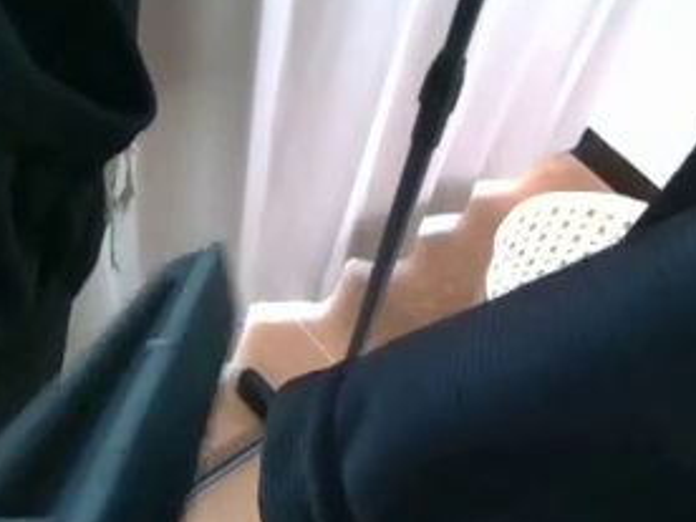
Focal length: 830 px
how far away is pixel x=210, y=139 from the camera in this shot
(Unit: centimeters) 94.5
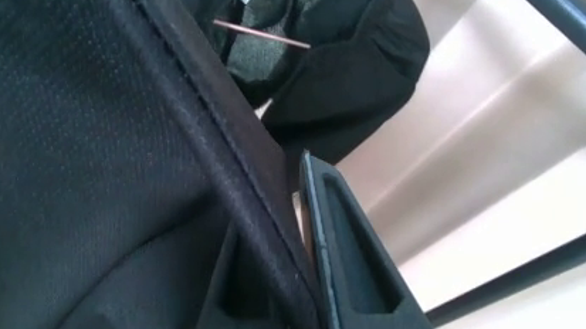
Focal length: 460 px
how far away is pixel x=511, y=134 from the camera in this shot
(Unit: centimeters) 61.2
